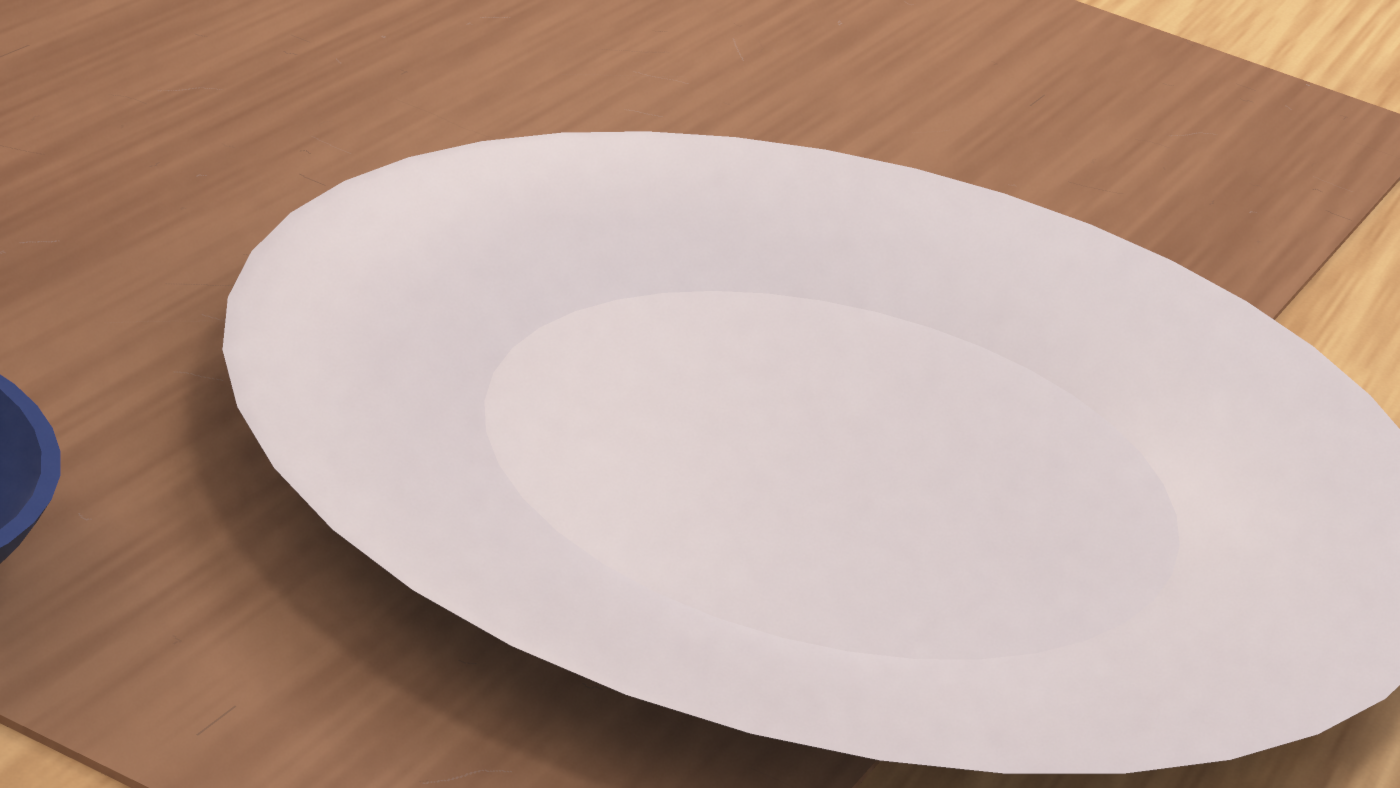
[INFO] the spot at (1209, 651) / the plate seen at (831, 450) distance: 3.4 inches
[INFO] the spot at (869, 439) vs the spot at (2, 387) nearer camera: The spot at (2, 387)
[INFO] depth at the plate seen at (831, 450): 22.7 inches
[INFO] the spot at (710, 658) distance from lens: 19.4 inches
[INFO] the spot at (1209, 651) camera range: 20.7 inches
